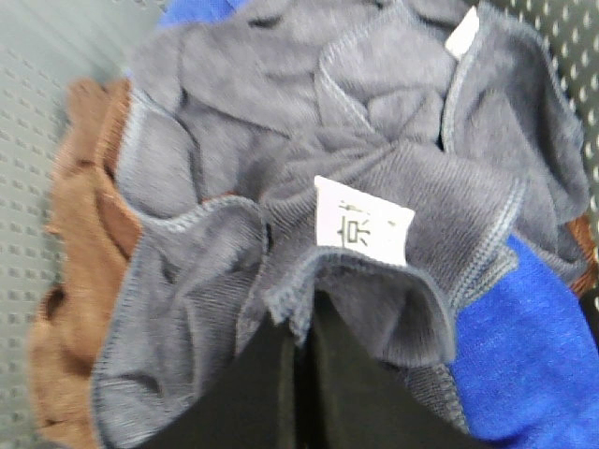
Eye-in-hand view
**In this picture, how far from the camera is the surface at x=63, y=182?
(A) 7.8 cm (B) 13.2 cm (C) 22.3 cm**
C

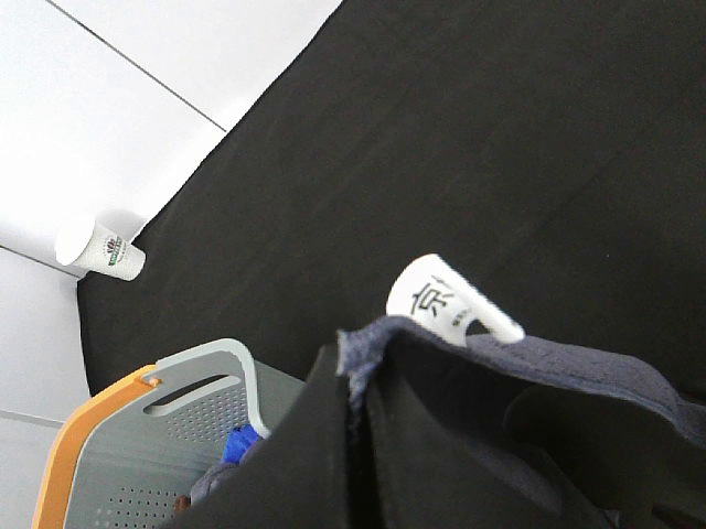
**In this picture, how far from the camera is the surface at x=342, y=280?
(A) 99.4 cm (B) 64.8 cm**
B

